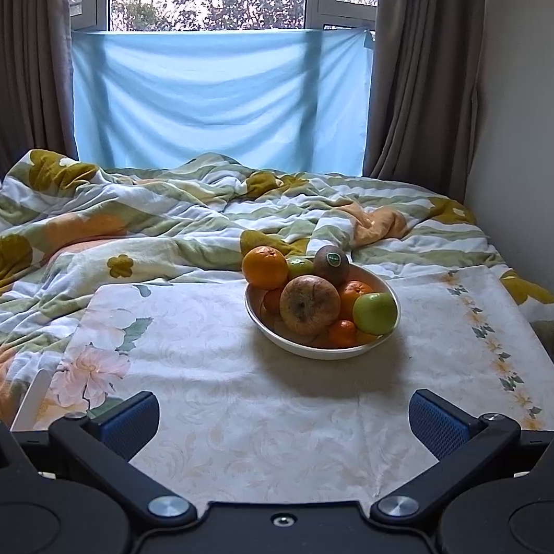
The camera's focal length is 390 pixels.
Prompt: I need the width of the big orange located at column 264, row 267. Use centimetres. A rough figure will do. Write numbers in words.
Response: Five centimetres

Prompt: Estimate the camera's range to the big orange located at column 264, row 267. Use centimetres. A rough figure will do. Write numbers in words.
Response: Forty-eight centimetres

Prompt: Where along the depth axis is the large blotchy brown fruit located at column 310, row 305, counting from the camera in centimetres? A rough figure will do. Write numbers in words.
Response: Forty-three centimetres

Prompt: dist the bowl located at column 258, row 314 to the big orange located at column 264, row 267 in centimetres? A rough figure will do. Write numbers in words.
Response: Six centimetres

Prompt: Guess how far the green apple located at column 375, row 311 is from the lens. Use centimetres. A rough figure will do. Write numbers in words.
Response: Forty-three centimetres

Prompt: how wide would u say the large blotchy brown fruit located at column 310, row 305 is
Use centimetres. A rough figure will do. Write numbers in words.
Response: Seven centimetres

